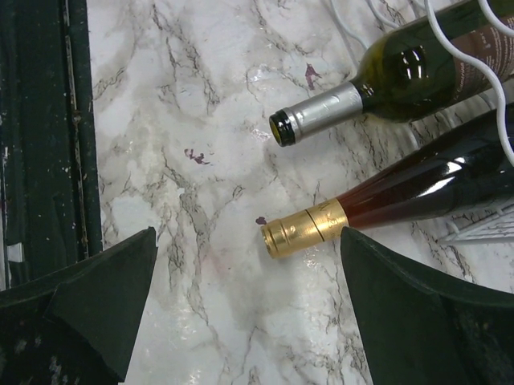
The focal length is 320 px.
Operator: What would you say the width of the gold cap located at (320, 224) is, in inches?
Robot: 1.1 inches
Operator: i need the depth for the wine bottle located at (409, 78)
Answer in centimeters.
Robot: 23.2 centimeters
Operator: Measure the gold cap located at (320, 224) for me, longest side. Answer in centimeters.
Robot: 6.2 centimeters
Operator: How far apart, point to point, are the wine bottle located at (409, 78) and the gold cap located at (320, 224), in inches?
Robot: 5.0 inches
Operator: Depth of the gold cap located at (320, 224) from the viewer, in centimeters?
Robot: 23.1 centimeters
